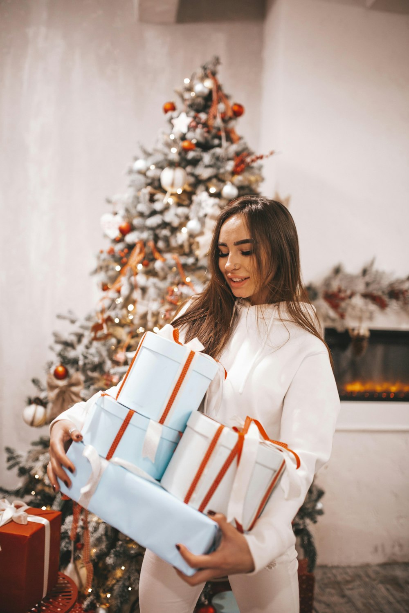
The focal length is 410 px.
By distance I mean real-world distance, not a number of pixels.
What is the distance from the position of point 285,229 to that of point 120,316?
4.04ft

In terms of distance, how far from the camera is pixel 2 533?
128 centimetres

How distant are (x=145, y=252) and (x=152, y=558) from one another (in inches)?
60.4

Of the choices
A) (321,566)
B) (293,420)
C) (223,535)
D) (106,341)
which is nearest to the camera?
(223,535)

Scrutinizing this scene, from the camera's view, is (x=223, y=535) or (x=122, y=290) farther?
(x=122, y=290)

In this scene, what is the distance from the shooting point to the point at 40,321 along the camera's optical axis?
3.11 metres

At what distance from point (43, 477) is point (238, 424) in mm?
1490

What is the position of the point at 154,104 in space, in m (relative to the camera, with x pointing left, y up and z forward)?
(0.39, 1.56, 3.19)

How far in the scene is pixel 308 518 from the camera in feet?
6.89

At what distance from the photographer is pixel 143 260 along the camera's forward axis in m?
2.30

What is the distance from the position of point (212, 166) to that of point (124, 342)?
1.06 meters

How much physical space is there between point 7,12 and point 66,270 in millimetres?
1901

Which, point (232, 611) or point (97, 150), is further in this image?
point (97, 150)

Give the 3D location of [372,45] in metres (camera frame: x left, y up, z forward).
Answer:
(-1.14, 1.77, 2.81)

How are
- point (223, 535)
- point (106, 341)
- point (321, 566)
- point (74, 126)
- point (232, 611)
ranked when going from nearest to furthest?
point (223, 535), point (232, 611), point (106, 341), point (321, 566), point (74, 126)

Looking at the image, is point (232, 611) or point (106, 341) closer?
point (232, 611)

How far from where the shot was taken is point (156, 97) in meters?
3.20

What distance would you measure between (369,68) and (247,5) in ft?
4.04

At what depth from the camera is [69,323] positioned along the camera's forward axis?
3133mm

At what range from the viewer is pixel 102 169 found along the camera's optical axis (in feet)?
10.4

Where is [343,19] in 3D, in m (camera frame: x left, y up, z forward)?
(-0.94, 1.95, 2.81)

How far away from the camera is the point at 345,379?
8.86 feet

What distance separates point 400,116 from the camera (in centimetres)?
281
